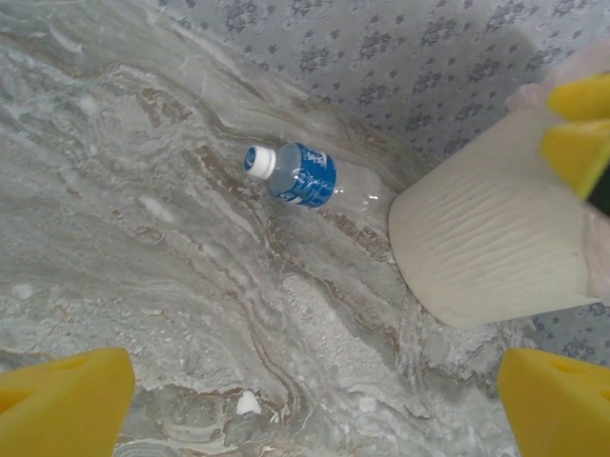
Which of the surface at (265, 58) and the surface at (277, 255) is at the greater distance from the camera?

surface at (265, 58)

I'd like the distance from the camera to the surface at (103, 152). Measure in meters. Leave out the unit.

0.314

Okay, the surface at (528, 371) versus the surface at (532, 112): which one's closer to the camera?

surface at (528, 371)

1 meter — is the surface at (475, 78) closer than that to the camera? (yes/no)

Yes

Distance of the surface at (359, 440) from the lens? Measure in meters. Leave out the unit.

0.346

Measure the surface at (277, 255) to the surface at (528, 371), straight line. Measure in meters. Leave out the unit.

0.311

